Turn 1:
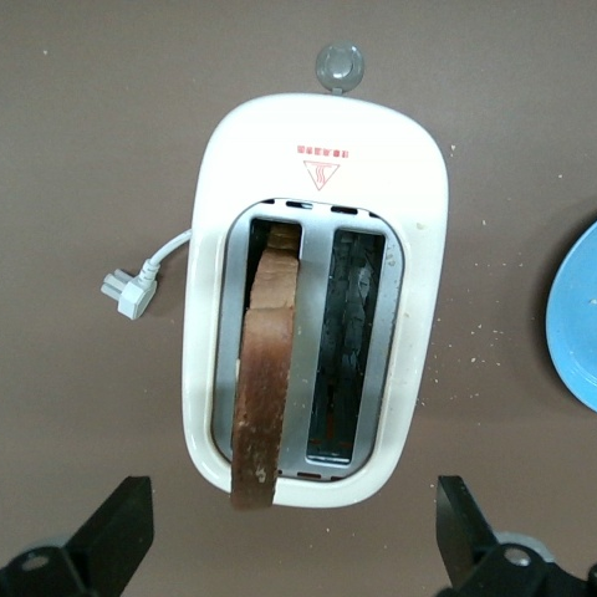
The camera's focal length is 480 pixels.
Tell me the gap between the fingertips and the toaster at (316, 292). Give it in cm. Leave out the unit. 10
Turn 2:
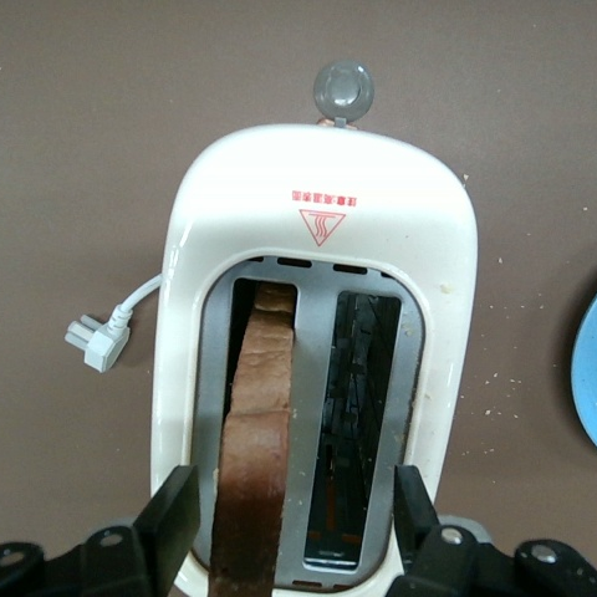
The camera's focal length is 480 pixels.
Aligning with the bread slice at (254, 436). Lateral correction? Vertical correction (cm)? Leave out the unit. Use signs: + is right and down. -1, -3
